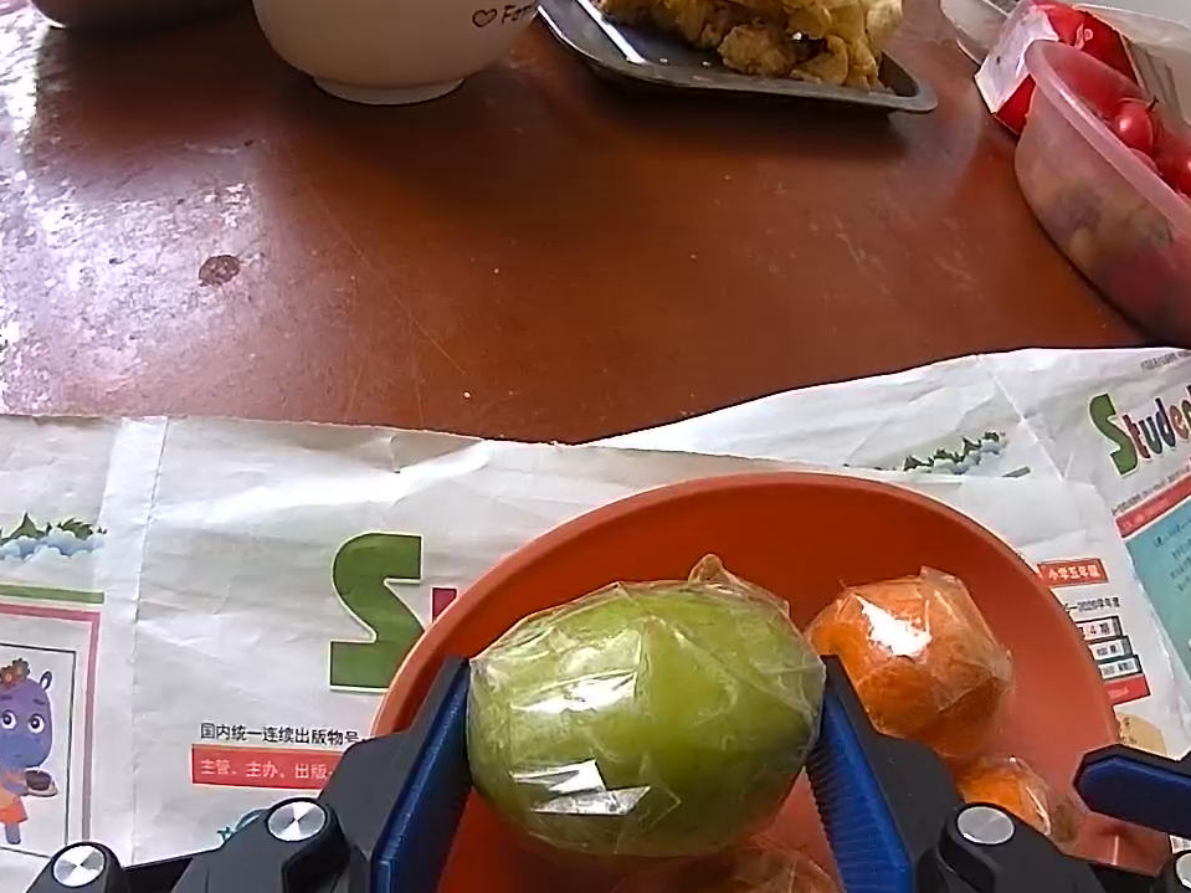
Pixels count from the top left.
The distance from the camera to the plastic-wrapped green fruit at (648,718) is 4 inches.
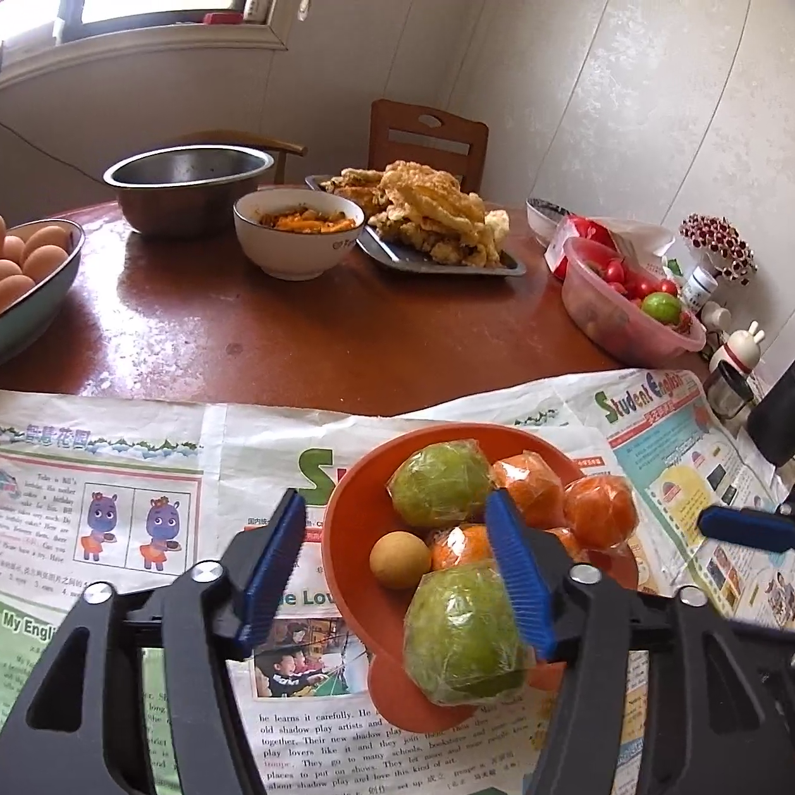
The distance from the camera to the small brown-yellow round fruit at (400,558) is 6 inches.
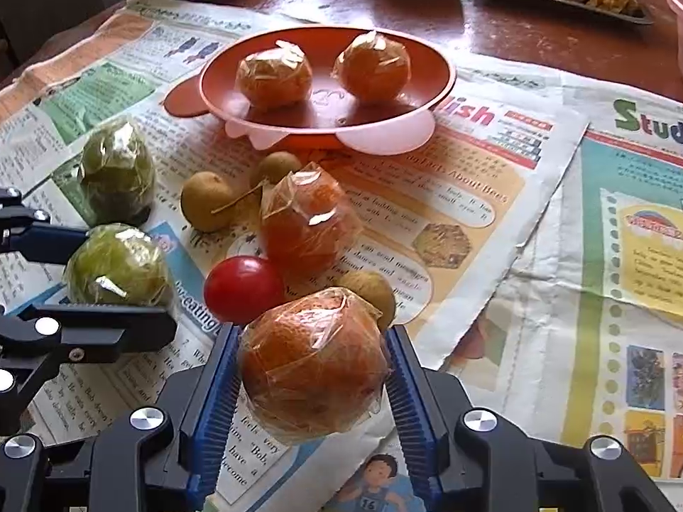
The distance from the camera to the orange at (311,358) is 4 inches.
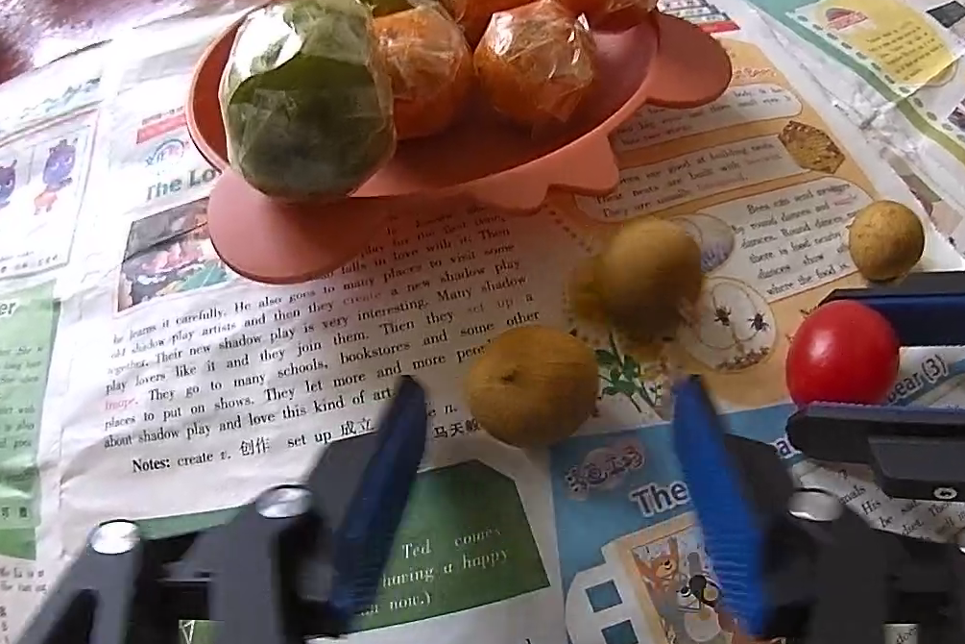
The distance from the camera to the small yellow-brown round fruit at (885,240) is 6 inches.
